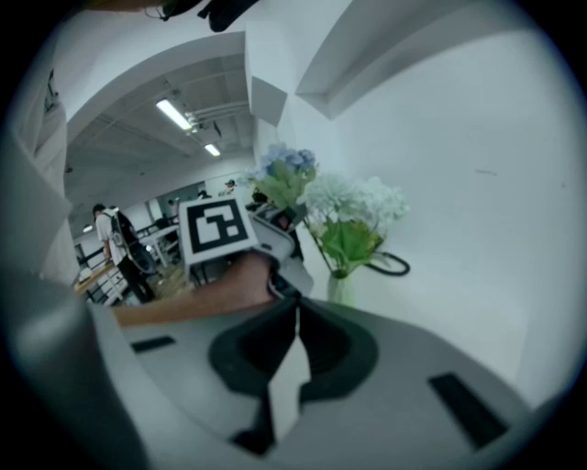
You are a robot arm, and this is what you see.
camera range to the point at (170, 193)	4.26 meters
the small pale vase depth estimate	0.22 meters
